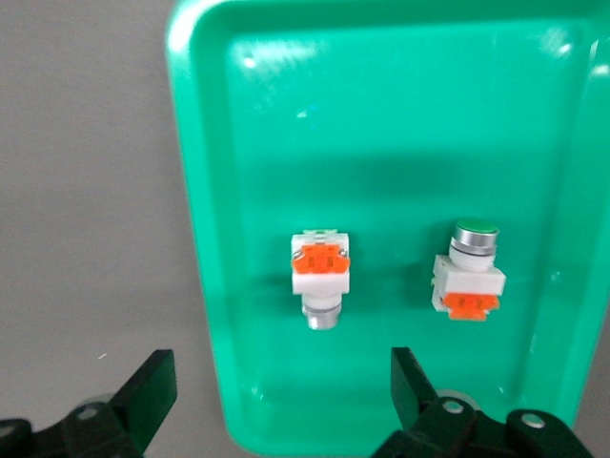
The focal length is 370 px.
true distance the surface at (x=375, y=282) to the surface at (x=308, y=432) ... 0.138 m
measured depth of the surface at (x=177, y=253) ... 0.269 m
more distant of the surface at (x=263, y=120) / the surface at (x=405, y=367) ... The surface at (x=263, y=120)
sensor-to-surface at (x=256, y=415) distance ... 0.300 m
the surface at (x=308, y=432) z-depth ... 0.299 m
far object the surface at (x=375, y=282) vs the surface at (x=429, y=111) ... The surface at (x=375, y=282)
